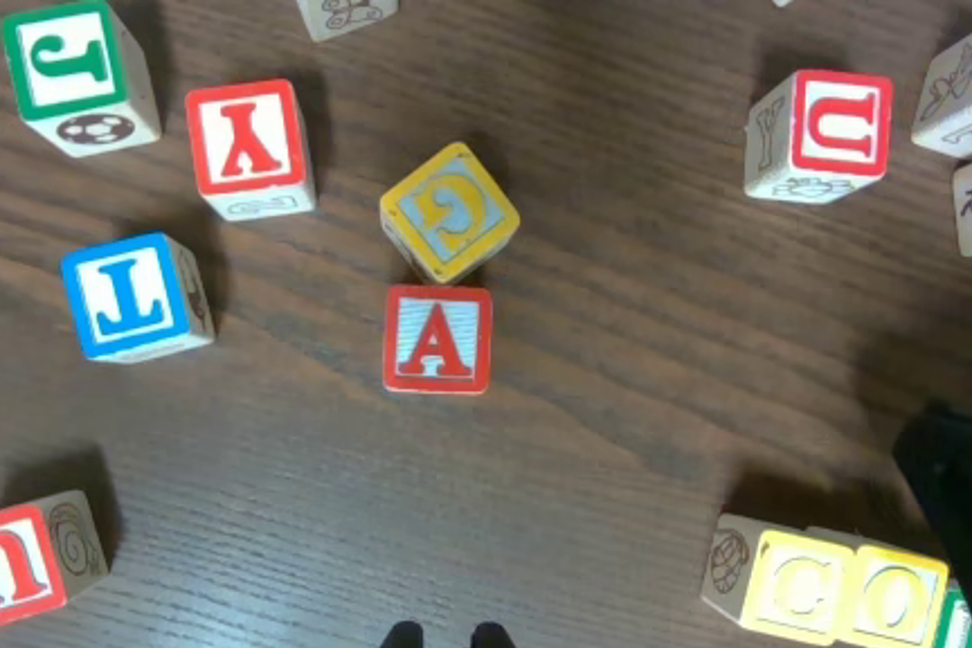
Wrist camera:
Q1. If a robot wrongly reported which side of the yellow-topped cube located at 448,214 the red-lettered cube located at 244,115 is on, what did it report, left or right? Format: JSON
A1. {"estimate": "right"}

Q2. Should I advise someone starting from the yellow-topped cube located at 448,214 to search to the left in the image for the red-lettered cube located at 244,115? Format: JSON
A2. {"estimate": "yes"}

